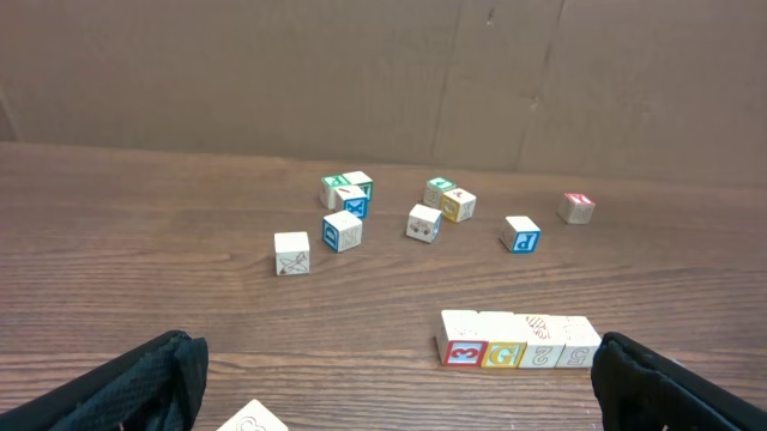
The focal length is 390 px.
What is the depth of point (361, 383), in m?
0.280
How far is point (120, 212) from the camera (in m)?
0.434
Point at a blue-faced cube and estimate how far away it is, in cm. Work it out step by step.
Pixel: (520, 232)
Edges: (500, 234), (539, 234)
Size in the image = 539 - 500 = 39 px
Real size: about 4.4 cm
Depth = focal length * real size / size in the image = 390 * 4.4 / 39 = 44.0 cm
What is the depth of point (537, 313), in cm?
36.3
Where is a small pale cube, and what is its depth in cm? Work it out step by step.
Pixel: (424, 219)
Edges: (419, 238), (428, 207)
Size in the image = sqrt((428 - 419)^2 + (238 - 207)^2) = 32 px
Real size: about 3.7 cm
Depth = focal length * real size / size in the image = 390 * 3.7 / 32 = 45.1 cm
